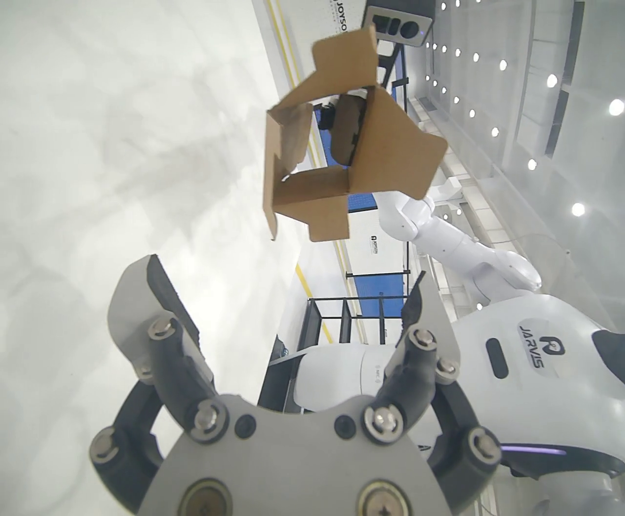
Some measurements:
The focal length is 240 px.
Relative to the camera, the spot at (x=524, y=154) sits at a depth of 389.9cm.
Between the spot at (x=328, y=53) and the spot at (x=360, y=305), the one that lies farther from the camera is the spot at (x=360, y=305).
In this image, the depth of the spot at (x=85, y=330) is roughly 17.3cm.
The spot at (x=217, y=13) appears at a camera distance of 35.1cm.
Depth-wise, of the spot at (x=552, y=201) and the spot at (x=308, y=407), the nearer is the spot at (x=308, y=407).
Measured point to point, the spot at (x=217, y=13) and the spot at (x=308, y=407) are 80.0cm apart.
